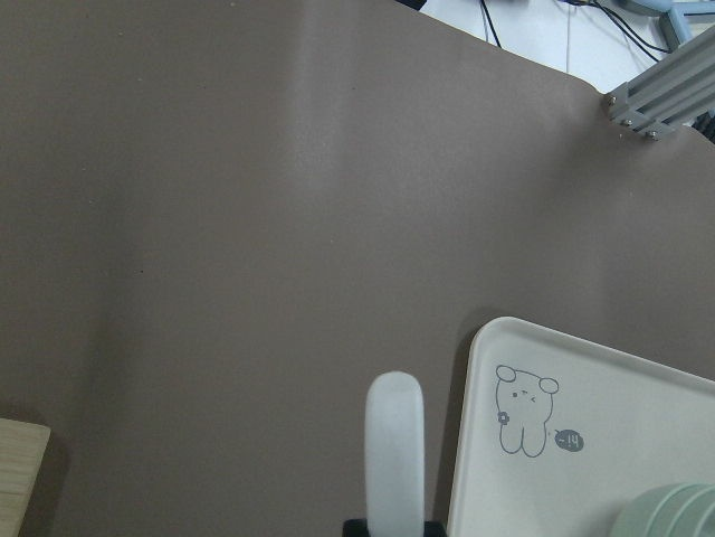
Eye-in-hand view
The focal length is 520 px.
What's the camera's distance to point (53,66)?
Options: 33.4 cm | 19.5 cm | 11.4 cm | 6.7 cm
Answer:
33.4 cm
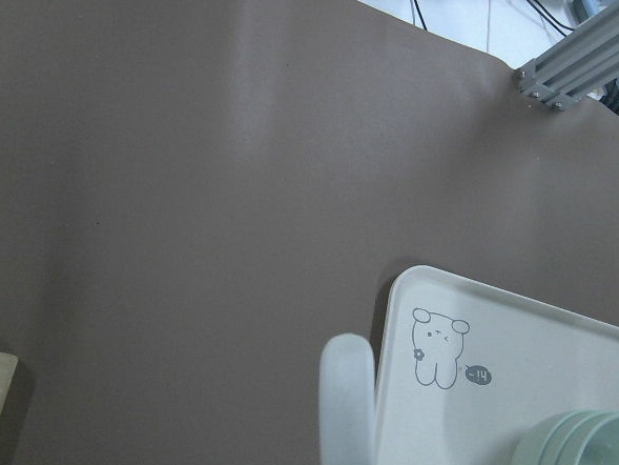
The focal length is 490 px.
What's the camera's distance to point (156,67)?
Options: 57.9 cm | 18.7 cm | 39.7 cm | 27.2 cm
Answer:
39.7 cm
